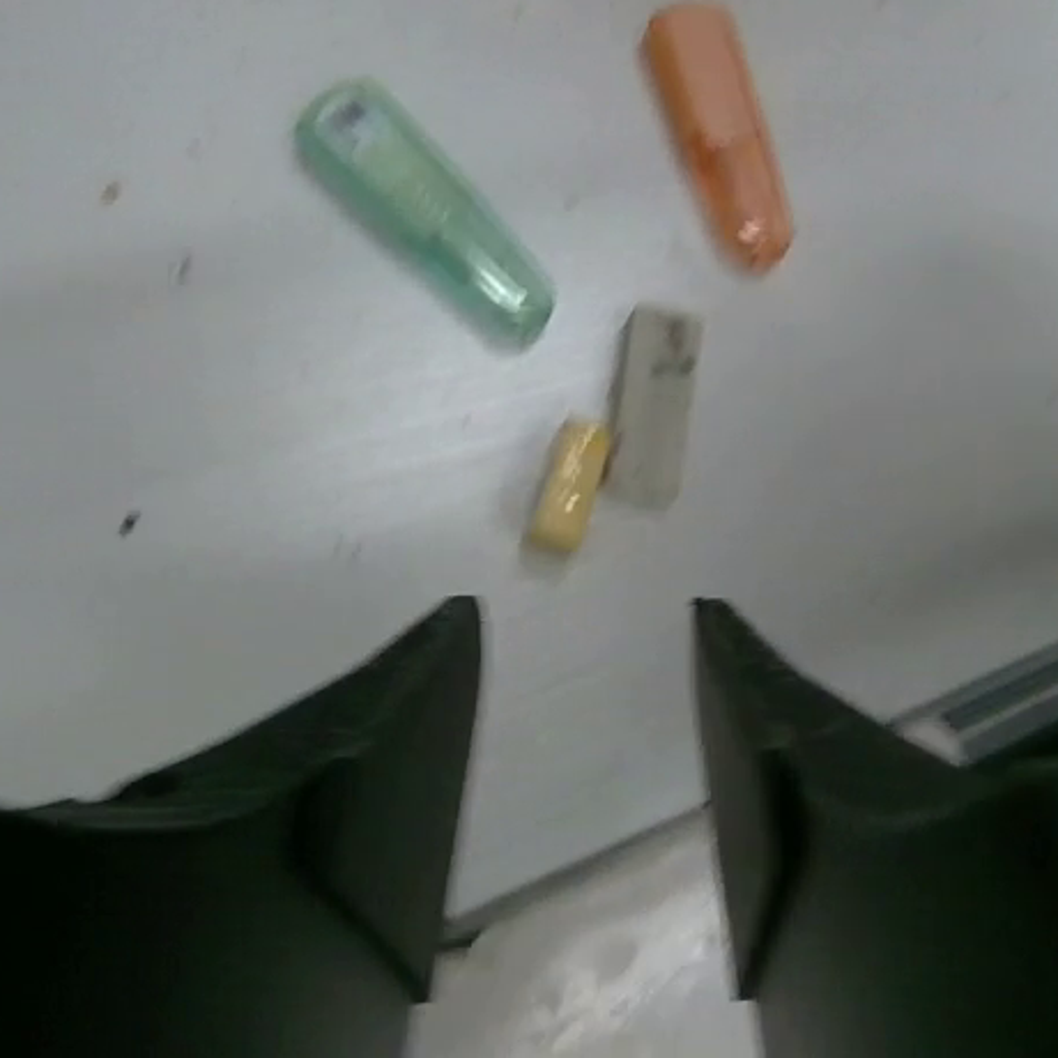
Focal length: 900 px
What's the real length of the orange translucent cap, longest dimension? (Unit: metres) 0.086
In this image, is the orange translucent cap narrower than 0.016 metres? No
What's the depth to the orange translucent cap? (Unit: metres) 0.272
